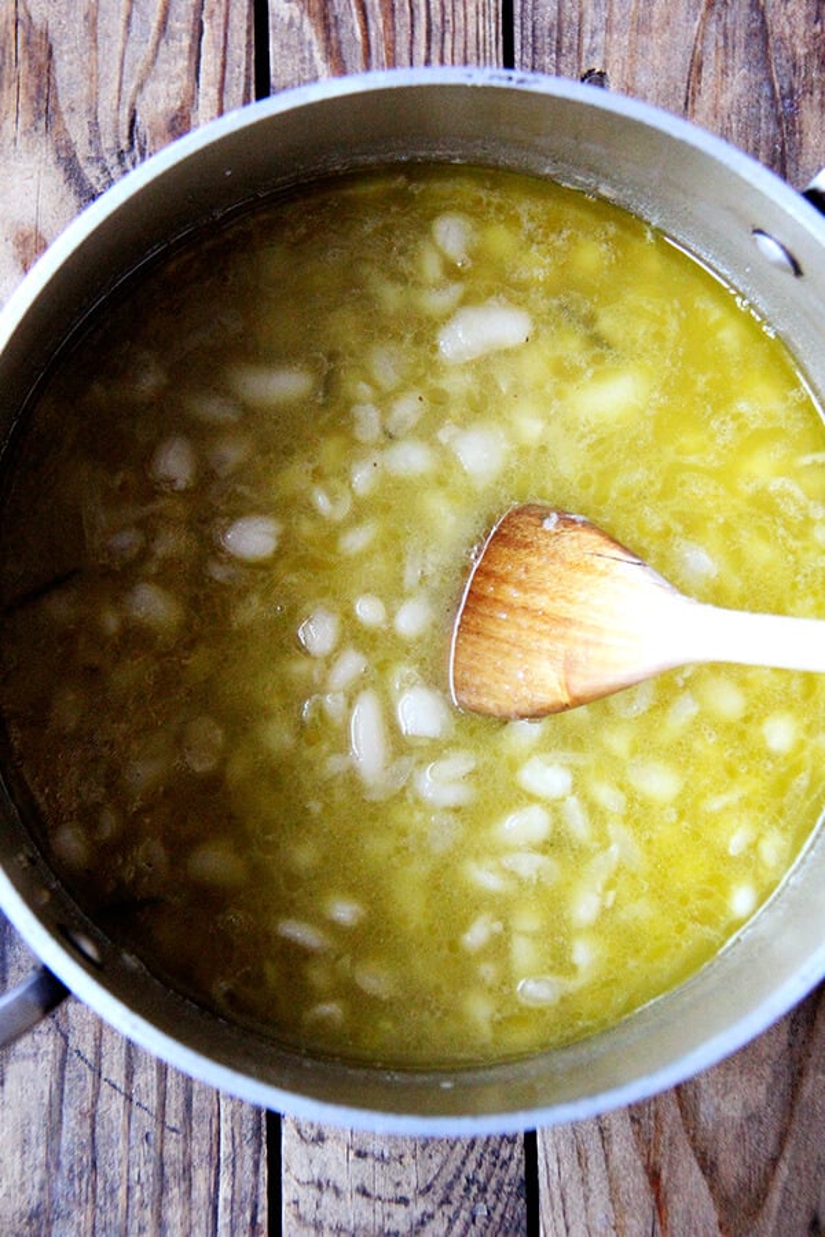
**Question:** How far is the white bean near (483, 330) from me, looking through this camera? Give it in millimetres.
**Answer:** 463mm.

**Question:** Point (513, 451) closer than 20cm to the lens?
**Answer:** Nope.

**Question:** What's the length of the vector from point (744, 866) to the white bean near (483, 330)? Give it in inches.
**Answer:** 5.2in.

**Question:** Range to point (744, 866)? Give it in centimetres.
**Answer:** 46.8cm.

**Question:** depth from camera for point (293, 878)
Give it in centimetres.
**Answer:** 46.2cm.

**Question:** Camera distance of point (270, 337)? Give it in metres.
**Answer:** 0.464m.

